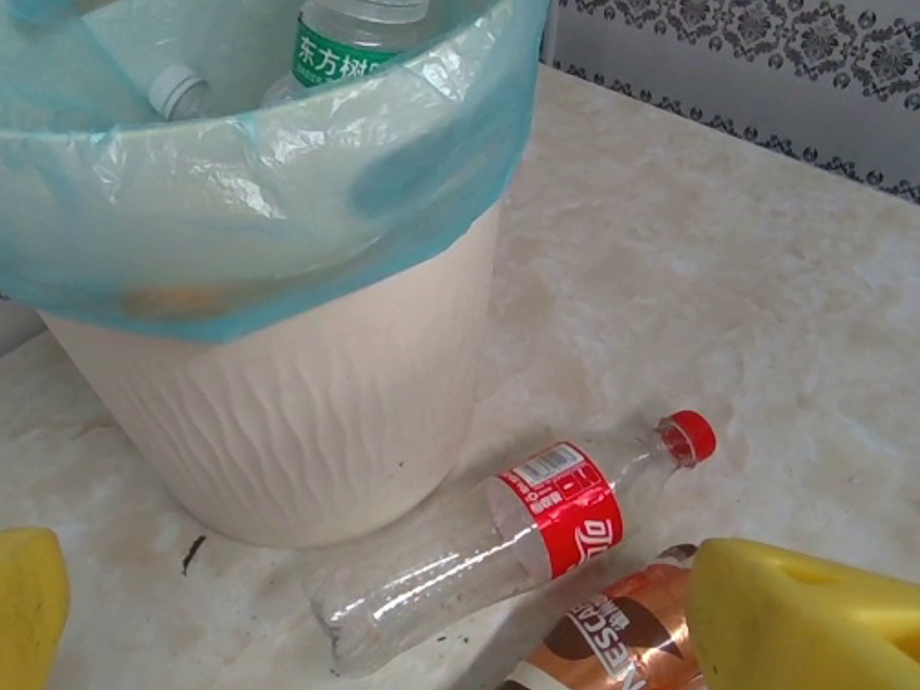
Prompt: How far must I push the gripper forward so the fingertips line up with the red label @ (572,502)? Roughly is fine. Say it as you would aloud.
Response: twenty-two centimetres

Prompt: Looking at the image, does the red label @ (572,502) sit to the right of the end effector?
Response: yes

